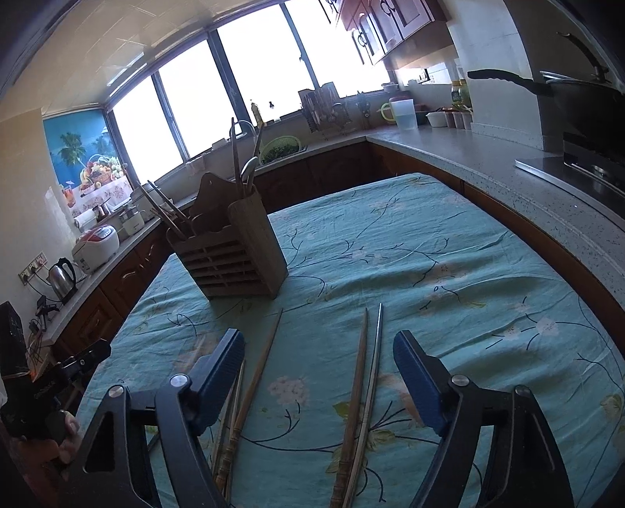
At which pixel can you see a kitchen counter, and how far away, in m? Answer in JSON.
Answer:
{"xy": [469, 156], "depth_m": 0.412}

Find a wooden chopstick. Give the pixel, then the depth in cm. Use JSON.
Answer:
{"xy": [354, 395], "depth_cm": 17.6}

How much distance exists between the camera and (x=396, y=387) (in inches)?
6.59

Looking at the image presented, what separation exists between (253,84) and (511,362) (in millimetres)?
2161

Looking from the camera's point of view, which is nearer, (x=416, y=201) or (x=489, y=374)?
(x=489, y=374)

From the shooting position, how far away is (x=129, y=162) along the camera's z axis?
1678 mm

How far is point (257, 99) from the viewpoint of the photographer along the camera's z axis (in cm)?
155.1

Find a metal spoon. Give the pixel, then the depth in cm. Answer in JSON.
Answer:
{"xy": [249, 166], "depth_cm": 26.5}

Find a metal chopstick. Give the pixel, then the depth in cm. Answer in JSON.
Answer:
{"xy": [374, 375], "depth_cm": 18.3}

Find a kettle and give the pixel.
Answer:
(63, 279)

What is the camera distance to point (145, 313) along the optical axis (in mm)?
413

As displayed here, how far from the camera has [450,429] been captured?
4.7 centimetres

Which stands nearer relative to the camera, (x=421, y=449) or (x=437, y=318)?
(x=421, y=449)

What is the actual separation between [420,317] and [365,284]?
0.08 metres

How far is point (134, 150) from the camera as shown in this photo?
164.6cm

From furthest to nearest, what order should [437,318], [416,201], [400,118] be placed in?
[400,118] → [416,201] → [437,318]

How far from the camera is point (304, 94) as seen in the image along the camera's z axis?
1350 mm

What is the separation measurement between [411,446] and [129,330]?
0.52m

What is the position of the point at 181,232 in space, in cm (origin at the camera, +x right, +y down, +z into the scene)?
(-19.5, -5.1, 30.4)

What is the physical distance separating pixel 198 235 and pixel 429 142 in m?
0.70

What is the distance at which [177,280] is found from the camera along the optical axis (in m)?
0.49

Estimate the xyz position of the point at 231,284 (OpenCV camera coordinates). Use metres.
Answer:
(-0.123, 0.024, 0.331)
